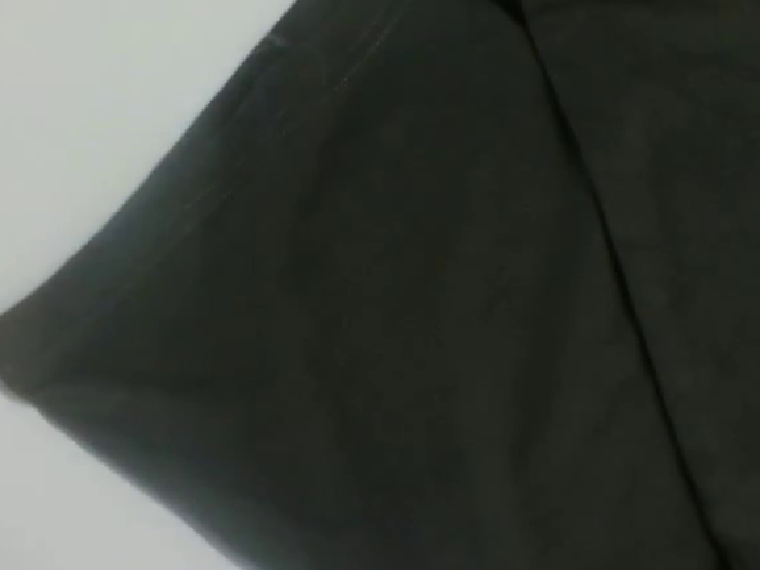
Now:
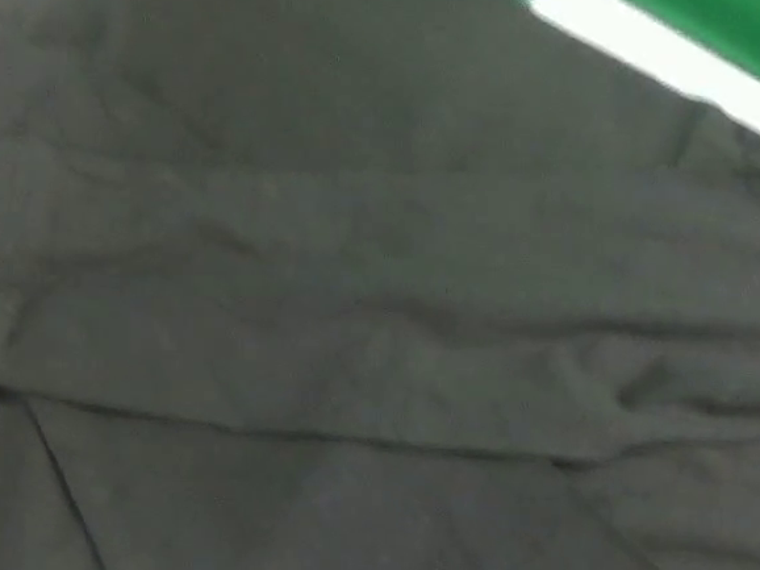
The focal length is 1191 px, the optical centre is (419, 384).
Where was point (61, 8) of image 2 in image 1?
out of view
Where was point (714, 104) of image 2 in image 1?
out of view
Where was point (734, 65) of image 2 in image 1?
out of view
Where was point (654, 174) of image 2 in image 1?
out of view
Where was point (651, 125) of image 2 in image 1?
out of view
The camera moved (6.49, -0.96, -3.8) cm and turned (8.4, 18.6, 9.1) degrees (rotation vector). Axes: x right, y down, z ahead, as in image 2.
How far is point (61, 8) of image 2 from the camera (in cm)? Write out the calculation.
In image 1: out of view, so can't triangulate
Depth by eye ≈ 54.0 cm
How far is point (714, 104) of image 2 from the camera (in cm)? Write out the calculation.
In image 1: out of view, so can't triangulate
Depth by eye ≈ 61.6 cm
